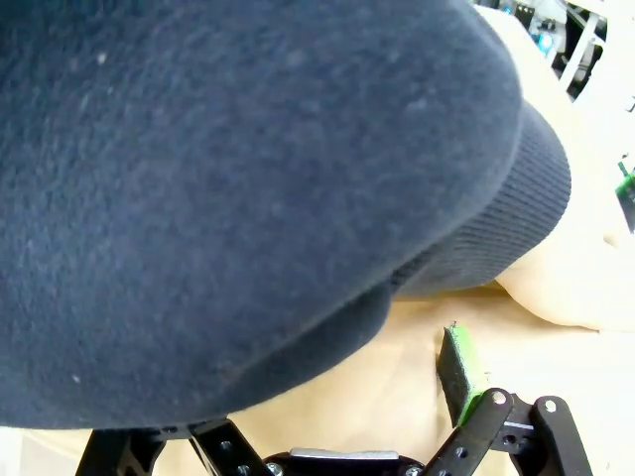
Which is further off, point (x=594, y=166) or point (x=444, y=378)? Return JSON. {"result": "point (x=594, y=166)"}
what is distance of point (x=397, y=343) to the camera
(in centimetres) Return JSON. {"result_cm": 15.6}
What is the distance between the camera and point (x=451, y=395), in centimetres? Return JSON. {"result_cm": 13.2}
